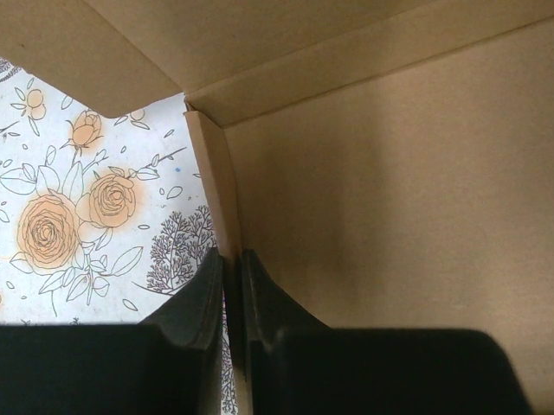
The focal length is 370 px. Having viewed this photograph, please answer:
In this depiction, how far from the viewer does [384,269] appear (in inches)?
5.70

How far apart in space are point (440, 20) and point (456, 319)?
10.4cm

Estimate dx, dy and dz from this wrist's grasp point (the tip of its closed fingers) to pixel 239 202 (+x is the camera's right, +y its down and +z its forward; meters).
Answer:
(0.000, -0.022, 0.006)

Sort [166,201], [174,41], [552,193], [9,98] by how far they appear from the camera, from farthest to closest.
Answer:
1. [9,98]
2. [166,201]
3. [552,193]
4. [174,41]

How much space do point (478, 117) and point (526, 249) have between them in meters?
0.05

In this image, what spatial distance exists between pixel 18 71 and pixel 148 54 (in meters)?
0.13

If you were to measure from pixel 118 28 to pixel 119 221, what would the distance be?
98 mm

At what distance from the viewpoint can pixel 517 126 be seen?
135mm

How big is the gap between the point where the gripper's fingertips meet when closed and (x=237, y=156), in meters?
0.04

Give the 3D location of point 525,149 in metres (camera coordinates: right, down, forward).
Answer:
(0.084, -0.020, 0.135)

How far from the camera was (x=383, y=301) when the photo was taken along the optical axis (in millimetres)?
145

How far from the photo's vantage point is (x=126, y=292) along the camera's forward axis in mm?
169

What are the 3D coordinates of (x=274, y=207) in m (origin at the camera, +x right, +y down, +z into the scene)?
(-0.001, 0.000, 0.152)

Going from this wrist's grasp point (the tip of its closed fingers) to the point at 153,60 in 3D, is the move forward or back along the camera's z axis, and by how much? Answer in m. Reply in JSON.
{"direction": "back", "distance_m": 0.034}

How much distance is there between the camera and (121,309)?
16.9 cm

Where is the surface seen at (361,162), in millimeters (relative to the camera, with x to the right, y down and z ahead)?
(32, -17, 145)

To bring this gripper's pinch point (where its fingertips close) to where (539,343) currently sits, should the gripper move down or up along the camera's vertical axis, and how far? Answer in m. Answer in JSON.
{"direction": "down", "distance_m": 0.027}

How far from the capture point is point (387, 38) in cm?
13.1

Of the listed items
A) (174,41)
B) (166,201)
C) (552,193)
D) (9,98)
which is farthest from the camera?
(9,98)

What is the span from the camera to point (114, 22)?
3.77 inches

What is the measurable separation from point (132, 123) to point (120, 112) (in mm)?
31

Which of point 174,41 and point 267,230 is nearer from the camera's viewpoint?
point 174,41

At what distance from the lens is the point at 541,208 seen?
0.13 m

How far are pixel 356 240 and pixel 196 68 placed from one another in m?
0.09

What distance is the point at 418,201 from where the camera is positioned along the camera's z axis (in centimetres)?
14.2

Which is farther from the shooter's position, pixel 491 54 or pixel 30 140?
pixel 30 140

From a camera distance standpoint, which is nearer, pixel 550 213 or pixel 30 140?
pixel 550 213
